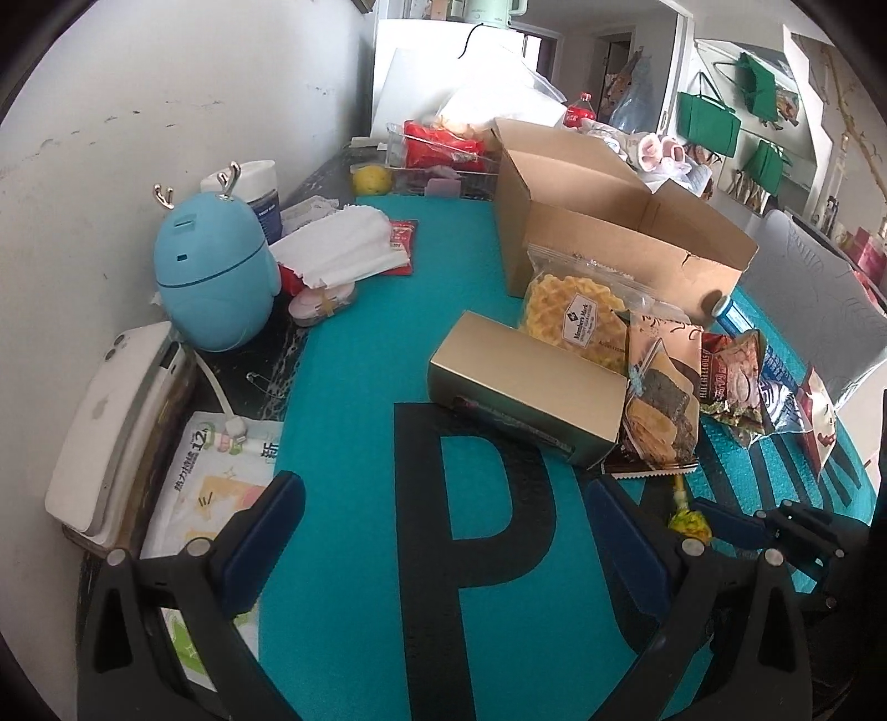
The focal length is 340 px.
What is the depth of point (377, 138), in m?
0.586
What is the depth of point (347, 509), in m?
0.144
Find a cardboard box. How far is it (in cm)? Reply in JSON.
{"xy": [543, 394], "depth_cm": 15.7}
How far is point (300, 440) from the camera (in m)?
0.168
